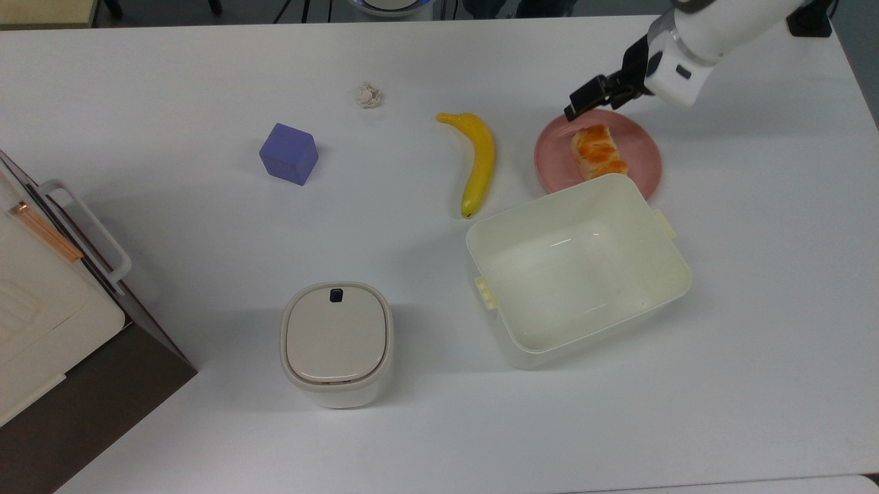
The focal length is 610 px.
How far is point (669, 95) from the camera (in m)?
0.73
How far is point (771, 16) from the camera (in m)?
0.65
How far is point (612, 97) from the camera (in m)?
0.85
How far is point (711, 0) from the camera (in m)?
0.67
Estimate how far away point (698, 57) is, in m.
0.72
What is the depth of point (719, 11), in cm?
67.2
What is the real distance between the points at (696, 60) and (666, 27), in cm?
5.4
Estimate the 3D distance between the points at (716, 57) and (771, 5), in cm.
9.1
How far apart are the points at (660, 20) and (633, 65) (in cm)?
6.4
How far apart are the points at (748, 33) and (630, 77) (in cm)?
15.8
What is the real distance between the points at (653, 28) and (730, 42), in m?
0.10
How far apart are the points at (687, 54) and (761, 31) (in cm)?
7.9
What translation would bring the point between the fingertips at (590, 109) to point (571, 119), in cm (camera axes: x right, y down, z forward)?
-3.5, 2.1, -2.9
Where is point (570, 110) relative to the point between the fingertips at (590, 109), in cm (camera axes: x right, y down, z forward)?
-3.9, 1.1, -4.2
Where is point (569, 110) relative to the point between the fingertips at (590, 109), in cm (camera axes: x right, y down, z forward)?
-4.0, 1.1, -4.2
